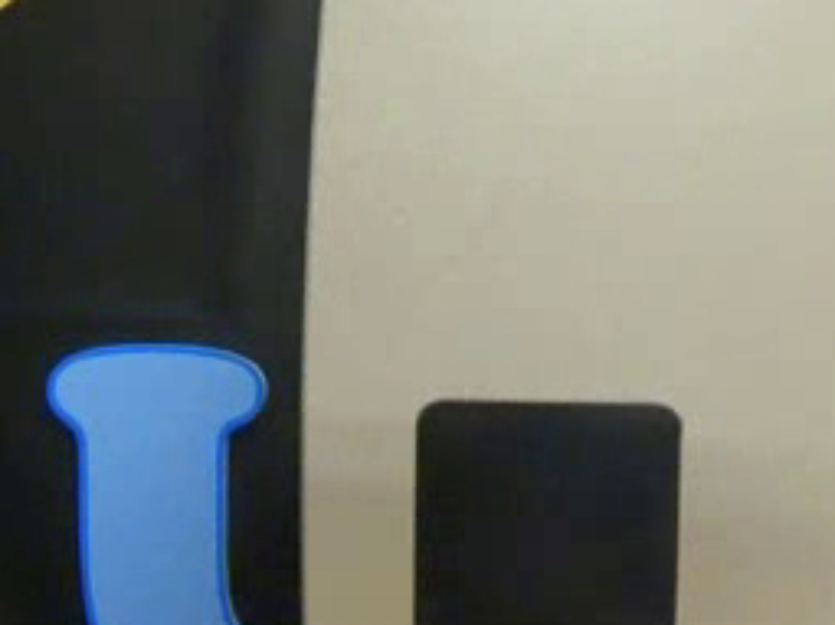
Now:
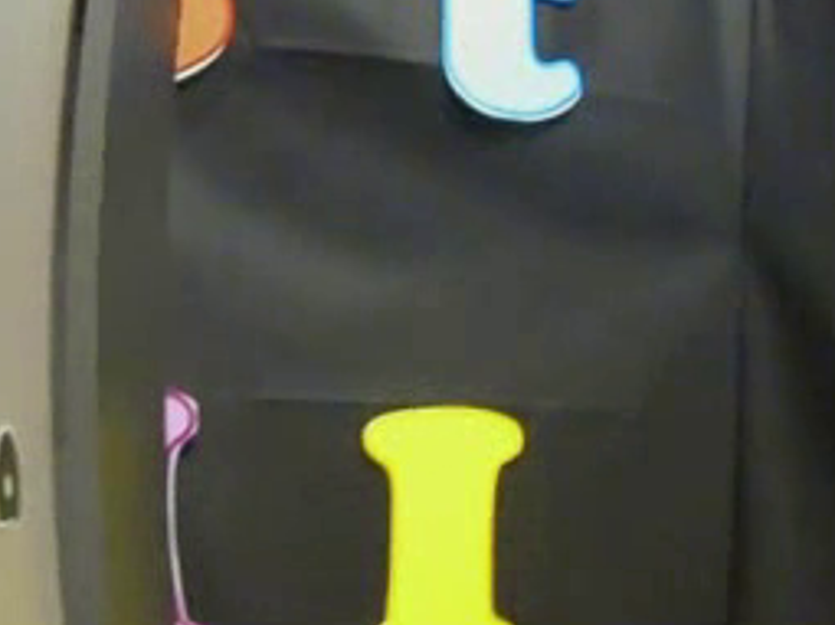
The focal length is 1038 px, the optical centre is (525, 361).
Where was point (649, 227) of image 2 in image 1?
out of view
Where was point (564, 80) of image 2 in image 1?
out of view
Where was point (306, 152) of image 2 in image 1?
out of view
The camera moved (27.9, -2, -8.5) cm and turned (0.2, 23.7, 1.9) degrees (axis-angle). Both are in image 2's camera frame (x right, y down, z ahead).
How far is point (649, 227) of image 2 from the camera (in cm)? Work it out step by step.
Same point in image 1: out of view, so can't triangulate
Estimated depth ≈ 106.2 cm
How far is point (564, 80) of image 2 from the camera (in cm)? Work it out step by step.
Same point in image 1: out of view, so can't triangulate
Estimated depth ≈ 102.9 cm
